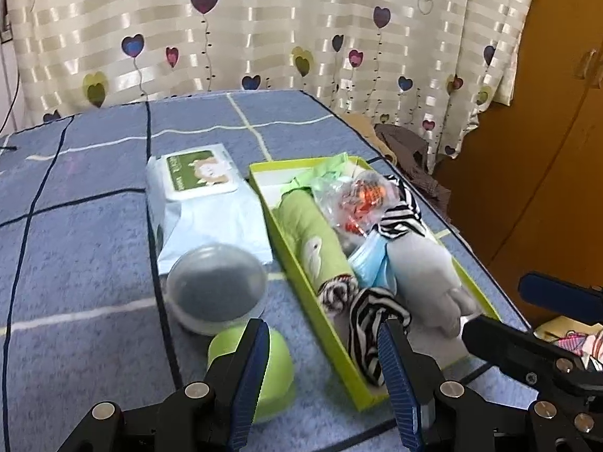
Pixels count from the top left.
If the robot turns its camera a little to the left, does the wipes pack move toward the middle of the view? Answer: yes
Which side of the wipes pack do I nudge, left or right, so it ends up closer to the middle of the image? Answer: left
